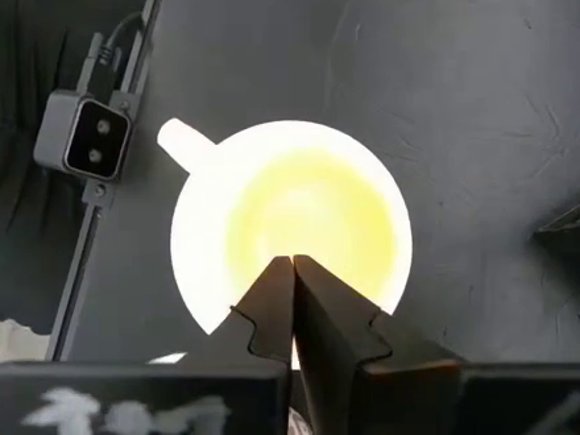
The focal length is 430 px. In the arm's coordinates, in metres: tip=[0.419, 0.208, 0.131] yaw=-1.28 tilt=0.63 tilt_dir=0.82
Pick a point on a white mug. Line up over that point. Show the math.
White mug: pixel (222, 165)
Where the gripper would land: (351, 273)
Gap right in the picture ≈ -0.034 m
Gap up in the picture ≈ 0.038 m
Picture right, in the arm's axes = (cos(yaw), sin(yaw)) = (cos(-1.28), sin(-1.28)) = (0.287, -0.958)
Picture up, in the arm's axes = (-sin(yaw), cos(yaw)) = (0.958, 0.287)
Move = gap right · picture right + gap up · picture up = -0.034 · (0.287, -0.958) + 0.038 · (0.958, 0.287) = (0.027, 0.043) m
Target = tip + move = (0.419, 0.208) + (0.027, 0.043) = (0.446, 0.251) m
Distance to move = √(0.027² + 0.043²) = 0.051 m
Already lined up (within 0.02 m)? 0.051 ≥ 0.02, so no
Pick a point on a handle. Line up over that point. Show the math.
Handle: pixel (183, 143)
Where the gripper would land: (351, 273)
Gap right in the picture ≈ -0.056 m
Gap up in the picture ≈ 0.052 m
Picture right, in the arm's axes = (cos(yaw), sin(yaw)) = (cos(-1.28), sin(-1.28)) = (0.287, -0.958)
Picture up, in the arm's axes = (-sin(yaw), cos(yaw)) = (0.958, 0.287)
Move = gap right · picture right + gap up · picture up = -0.056 · (0.287, -0.958) + 0.052 · (0.958, 0.287) = (0.034, 0.069) m
Target = tip + move = (0.419, 0.208) + (0.034, 0.069) = (0.453, 0.277) m
Distance to move = √(0.034² + 0.069²) = 0.077 m
Already lined up (within 0.02 m)? 0.077 ≥ 0.02, so no
